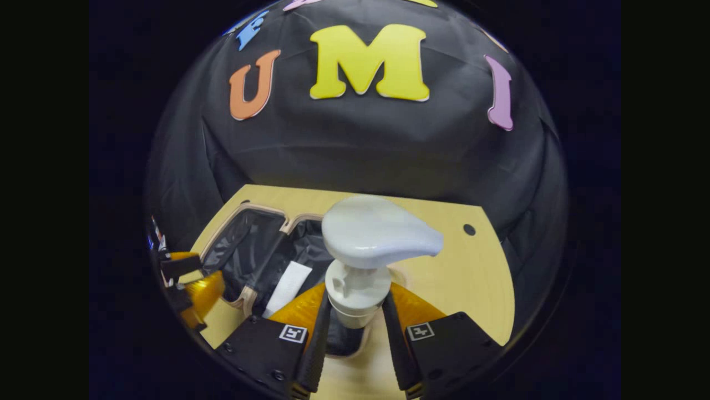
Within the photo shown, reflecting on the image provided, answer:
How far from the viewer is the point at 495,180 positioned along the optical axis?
556mm

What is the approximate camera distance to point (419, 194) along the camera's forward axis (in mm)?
650

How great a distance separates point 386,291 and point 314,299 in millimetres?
51

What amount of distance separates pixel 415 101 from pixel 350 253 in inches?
22.02

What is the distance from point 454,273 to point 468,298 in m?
0.08

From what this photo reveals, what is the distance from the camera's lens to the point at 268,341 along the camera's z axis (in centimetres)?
5.6

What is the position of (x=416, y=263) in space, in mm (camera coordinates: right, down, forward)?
(145, 122, 397)

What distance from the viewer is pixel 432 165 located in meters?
0.56

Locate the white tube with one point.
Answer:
(287, 289)

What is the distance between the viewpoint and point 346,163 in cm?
58.2

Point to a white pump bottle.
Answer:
(366, 250)

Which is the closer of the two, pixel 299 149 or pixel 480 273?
pixel 480 273

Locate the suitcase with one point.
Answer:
[304, 236]

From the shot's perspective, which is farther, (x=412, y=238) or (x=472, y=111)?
(x=472, y=111)

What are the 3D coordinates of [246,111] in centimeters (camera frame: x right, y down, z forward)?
(-33.7, -37.0, 40.2)

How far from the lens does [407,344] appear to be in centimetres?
6.2

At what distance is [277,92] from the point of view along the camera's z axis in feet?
1.23

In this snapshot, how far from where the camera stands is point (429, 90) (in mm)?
380

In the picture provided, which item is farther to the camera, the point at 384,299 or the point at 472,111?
the point at 472,111

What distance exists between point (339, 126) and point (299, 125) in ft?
0.40
